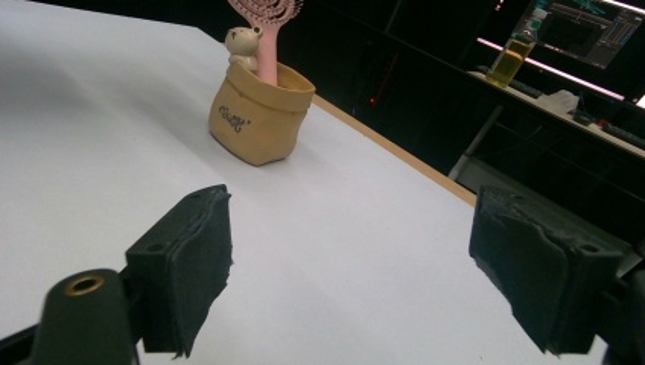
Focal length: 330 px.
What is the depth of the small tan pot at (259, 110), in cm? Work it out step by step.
Actual span ≈ 7.6 cm
Opposite edges: (217, 96), (298, 126)
Span in pixels = √((298 - 217)² + (126 - 96)²) = 86 px
Distance = focal length × actual span / span in pixels = 330 × 7.6 / 86 = 29.2 cm
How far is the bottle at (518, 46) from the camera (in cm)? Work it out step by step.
Actual span ≈ 7.9 cm
Opposite edges: (508, 40), (528, 53)
Span in pixels = √((528 - 508)² + (53 - 40)²) = 24 px
Distance = focal length × actual span / span in pixels = 330 × 7.9 / 24 = 108.6 cm
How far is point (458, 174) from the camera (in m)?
1.650
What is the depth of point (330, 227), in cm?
26.5
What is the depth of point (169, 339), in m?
0.065
